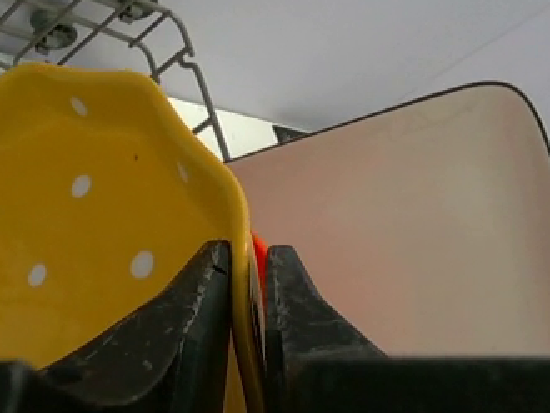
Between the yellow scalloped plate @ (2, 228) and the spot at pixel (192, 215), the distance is 6.7 centimetres.
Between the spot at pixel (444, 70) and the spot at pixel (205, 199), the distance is 62.8 centimetres.
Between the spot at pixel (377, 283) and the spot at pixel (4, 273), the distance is 18.0 centimetres.
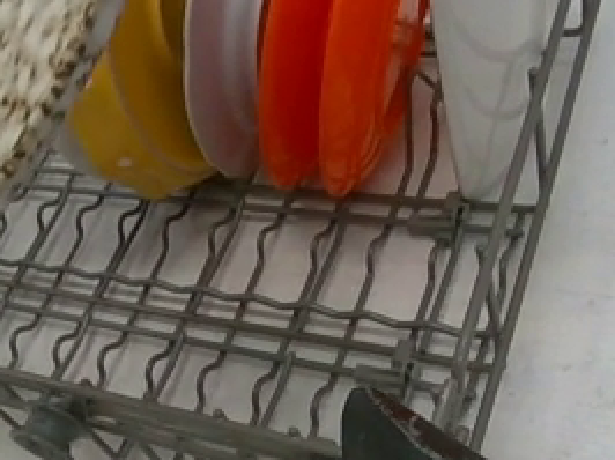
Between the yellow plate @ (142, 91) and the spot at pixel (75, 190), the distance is 14.4 centimetres.
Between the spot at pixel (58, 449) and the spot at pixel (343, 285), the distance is 16.8 centimetres.
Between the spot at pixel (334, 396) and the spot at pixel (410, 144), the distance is 14.0 centimetres.
